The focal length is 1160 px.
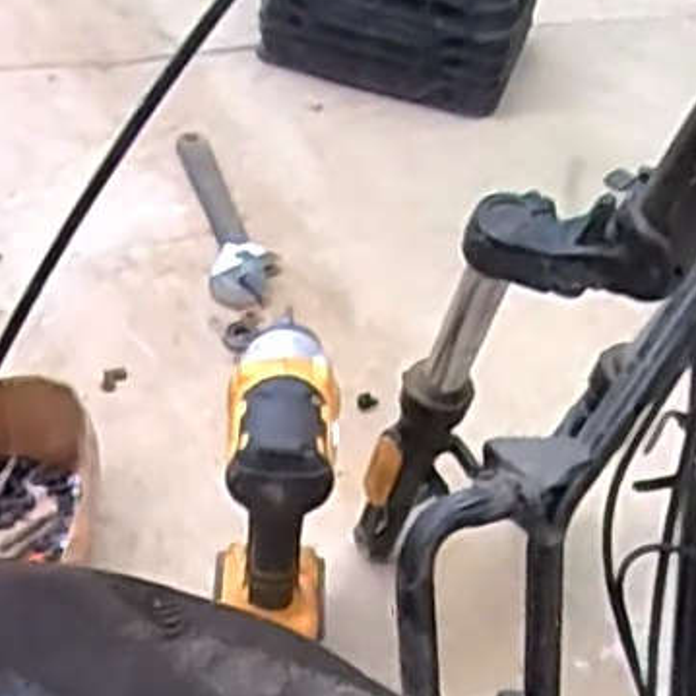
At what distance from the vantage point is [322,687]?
0.613 feet

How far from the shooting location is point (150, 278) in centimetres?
109.9

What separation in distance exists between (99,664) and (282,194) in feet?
3.555

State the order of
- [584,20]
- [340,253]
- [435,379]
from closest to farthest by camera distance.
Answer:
[435,379] < [340,253] < [584,20]

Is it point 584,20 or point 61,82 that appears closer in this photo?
point 61,82

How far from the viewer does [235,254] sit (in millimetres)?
1109

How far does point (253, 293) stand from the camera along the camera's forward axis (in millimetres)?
1088

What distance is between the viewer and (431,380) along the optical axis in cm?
72.6

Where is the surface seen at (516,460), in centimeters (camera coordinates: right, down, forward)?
(8.0, 5.3, 55.5)

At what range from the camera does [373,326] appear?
1090 mm

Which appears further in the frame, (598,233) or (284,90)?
(284,90)

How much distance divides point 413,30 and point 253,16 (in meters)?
0.204

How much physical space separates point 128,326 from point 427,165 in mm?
398

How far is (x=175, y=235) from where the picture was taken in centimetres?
114.2

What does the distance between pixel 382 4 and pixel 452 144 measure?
18.6cm

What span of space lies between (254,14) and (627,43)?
560 mm

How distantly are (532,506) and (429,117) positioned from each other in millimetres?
908

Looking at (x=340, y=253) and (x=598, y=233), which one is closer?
(x=598, y=233)

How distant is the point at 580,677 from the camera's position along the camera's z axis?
2.783ft

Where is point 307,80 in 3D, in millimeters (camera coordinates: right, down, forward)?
(-49, -323, 1396)

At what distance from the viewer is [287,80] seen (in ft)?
4.598

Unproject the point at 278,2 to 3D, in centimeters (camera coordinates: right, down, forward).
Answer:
(-8.4, -41.4, 138.3)

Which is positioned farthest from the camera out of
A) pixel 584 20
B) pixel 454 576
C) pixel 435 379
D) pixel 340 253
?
pixel 584 20
